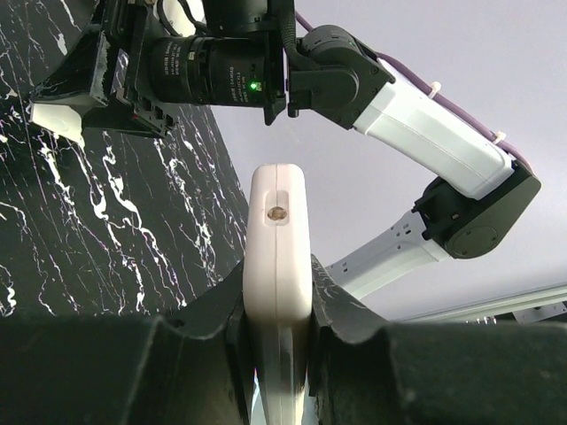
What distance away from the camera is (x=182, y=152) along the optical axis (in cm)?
56.0

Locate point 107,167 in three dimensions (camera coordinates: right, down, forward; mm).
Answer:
(-196, -53, 379)

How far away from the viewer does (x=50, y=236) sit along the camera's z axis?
0.941 feet

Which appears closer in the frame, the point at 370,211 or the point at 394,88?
the point at 394,88

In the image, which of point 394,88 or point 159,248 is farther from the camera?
point 159,248

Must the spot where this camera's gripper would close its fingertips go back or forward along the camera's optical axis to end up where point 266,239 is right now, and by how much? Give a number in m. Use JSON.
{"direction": "back", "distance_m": 0.061}

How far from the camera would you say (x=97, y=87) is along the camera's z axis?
0.889 ft

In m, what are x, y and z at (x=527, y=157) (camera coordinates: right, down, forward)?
(0.522, -0.126, 0.734)

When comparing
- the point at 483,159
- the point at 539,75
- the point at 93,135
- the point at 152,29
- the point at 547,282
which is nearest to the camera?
the point at 152,29

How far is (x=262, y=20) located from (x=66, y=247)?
9.85 inches

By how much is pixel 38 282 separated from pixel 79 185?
10.6 centimetres

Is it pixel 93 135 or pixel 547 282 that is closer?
pixel 93 135

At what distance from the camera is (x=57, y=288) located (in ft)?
0.92

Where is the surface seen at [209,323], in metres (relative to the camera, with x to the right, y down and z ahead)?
(-0.016, 0.023, 0.074)

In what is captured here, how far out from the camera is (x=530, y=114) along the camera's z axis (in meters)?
0.71

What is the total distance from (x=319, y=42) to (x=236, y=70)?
0.232 feet

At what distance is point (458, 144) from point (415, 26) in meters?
0.51

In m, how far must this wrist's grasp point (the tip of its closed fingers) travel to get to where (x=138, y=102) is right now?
0.22

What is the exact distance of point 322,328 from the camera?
0.07 metres

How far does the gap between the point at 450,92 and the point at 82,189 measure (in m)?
0.71

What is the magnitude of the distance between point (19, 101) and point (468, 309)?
3.023ft

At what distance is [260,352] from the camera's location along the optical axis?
0.09m

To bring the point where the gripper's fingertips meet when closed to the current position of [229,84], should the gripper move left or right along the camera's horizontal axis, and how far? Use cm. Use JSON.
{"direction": "left", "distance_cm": 4.4}

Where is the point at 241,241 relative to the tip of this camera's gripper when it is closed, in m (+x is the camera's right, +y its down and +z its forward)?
(-0.084, 0.031, 0.535)

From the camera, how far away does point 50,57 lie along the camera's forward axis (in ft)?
1.14

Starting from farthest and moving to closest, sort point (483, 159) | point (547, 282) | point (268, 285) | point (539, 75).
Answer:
point (547, 282)
point (539, 75)
point (483, 159)
point (268, 285)

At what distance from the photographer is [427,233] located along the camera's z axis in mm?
418
